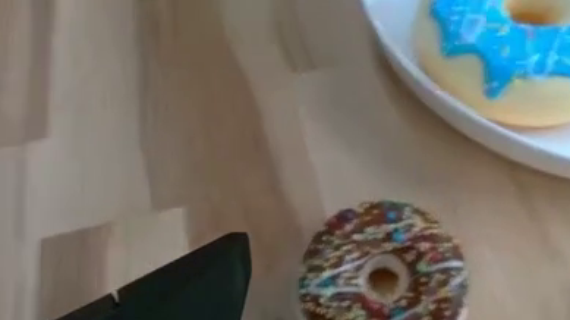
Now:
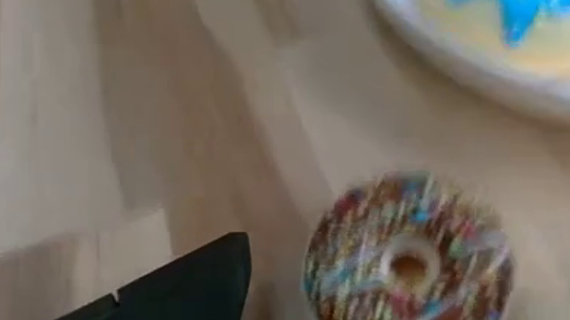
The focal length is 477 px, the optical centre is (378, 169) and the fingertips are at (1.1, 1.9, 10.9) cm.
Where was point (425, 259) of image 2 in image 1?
[398, 273]
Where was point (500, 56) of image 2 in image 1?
[481, 106]
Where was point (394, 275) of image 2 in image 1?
[370, 283]
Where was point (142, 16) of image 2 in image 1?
[178, 39]
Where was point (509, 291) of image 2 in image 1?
[463, 304]
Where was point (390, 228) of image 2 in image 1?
[371, 246]
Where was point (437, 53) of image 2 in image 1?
[429, 96]
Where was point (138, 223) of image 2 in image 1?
[162, 221]
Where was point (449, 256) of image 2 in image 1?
[416, 272]
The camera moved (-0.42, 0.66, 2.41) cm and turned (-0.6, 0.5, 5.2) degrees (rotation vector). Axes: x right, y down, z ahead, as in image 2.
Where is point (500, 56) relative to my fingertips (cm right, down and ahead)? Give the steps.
Same point in image 1: (481, 106)
Lens distortion: small
Corrected for the turn = (481, 106) rotated by (0.6, -0.5, -5.2) degrees = (470, 92)
Parallax in y = 92 - 56 = 36 px
Pixels from centre = 92 - 169 = -77 px
Depth = (focal length · move down - pixels from centre · move ahead) / parallax = (477 · 0.66 - (-77) · 2.41) / 36 = (314.82 - (-185.57)) / 36 = 500.39 / 36 = 13.9 cm
Right of the camera = (x - centre x) · depth / focal length = (500 - 378) · 13.9 / 477 = 3.6 cm
Down from the camera = (y - centre y) · depth / focal length = (56 - 169) · 13.9 / 477 = -3.3 cm
From the fingertips = (right, down, depth) - fingertips = (3.6, -3.3, 13.9) - (1.1, 1.9, 10.9) = (2.5, -5.2, 3.0) cm
Is that point where the fingertips would close? no
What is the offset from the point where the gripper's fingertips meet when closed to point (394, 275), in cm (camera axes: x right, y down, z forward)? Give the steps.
Same point in image 1: (370, 283)
Lens distortion: small
Corrected for the turn = (370, 283) rotated by (0.6, -0.5, -5.2) degrees = (376, 278)
Parallax in x = 376 - 394 = -18 px
Pixels from centre = 376 - 378 = -2 px
Depth = (focal length · move right - pixels from centre · move ahead) / parallax = (477 · (-0.42) - (-2) · 2.41) / (-18) = (-200.34 - (-4.82)) / (-18) = -195.52 / (-18) = 10.9 cm
Right of the camera = (x - centre x) · depth / focal length = (394 - 378) · 10.9 / 477 = 0.4 cm
Down from the camera = (y - centre y) · depth / focal length = (275 - 169) · 10.9 / 477 = 2.4 cm
From the fingertips = (right, down, depth) - fingertips = (0.4, 2.4, 10.9) - (1.1, 1.9, 10.9) = (-0.7, 0.5, 0.0) cm
Is that point where the fingertips would close? yes
